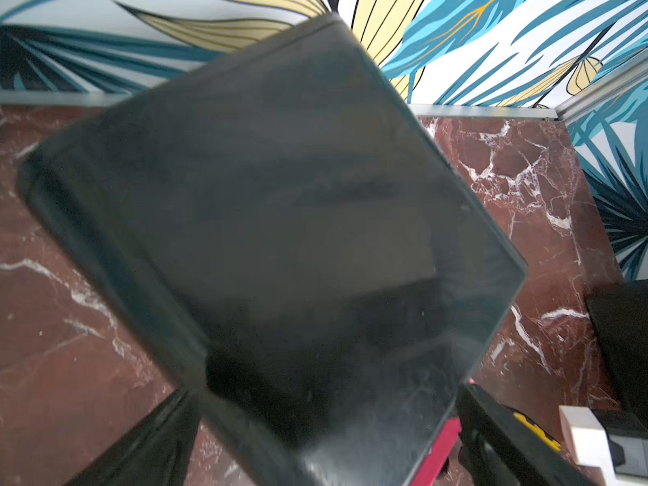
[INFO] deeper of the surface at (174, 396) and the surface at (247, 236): surface at (247, 236)
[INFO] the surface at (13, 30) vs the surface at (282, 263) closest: surface at (282, 263)
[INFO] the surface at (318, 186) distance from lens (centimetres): 13.6
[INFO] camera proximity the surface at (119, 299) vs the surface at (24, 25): surface at (119, 299)
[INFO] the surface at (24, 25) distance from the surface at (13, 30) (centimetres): 1.2
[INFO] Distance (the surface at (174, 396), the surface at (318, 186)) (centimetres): 9.8
